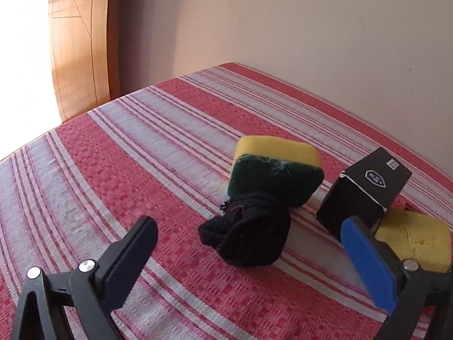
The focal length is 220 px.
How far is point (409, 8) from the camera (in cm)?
25.6
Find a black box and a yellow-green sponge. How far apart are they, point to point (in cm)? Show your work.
Black box: pixel (365, 190), depth ≈ 14.6 cm
Yellow-green sponge: pixel (282, 167), depth ≈ 15.0 cm
Gap across the image ≈ 6.4 cm
Depth gap = 15.0 - 14.6 = 0.4 cm
Distance = sqrt(gap across the image^2 + depth gap^2) = sqrt(6.4^2 + 0.4^2) = 6.4 cm
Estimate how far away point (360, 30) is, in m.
0.329
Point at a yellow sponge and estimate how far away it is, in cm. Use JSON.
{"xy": [417, 236], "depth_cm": 12.4}
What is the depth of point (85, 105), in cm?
74.5
